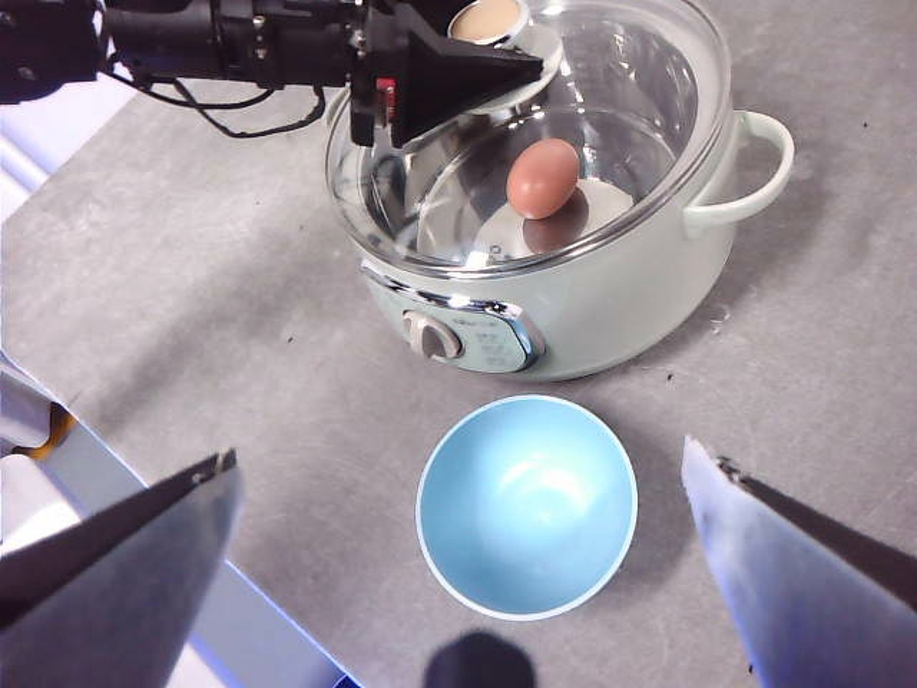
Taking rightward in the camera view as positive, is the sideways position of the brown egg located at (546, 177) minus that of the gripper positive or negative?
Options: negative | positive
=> positive
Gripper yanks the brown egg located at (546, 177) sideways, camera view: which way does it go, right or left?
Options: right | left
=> left
